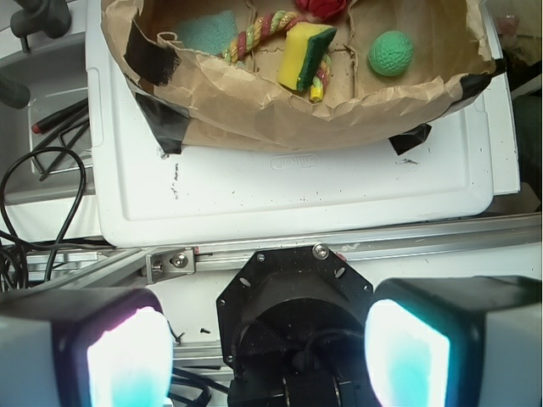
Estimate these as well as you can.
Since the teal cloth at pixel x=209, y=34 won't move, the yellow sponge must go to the left in the image to meet it.
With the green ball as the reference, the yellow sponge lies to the left in the picture.
